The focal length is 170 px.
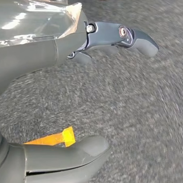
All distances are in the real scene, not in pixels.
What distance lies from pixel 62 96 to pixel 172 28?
52.8cm

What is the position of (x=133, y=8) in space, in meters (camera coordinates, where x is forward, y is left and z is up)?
(0.739, -0.185, 0.359)

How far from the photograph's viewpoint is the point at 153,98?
2.067ft

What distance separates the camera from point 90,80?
70.1cm

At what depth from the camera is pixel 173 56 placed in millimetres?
652

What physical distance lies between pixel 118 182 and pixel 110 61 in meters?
0.450

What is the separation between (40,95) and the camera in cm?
73.2

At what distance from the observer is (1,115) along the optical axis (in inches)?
29.42

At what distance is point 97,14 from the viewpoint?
770 mm

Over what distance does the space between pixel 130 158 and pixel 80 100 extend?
0.932 feet

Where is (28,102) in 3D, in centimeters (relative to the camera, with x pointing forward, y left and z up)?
(73.7, 25.0, -4.3)

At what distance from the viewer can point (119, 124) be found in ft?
2.082

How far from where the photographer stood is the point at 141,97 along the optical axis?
0.641 meters

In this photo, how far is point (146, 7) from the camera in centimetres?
72.7

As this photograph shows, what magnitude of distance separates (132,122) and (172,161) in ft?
0.628

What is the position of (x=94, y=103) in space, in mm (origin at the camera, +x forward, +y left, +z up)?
(675, -15, -45)

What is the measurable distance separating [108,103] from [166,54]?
30.0cm

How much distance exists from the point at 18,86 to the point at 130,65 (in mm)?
471
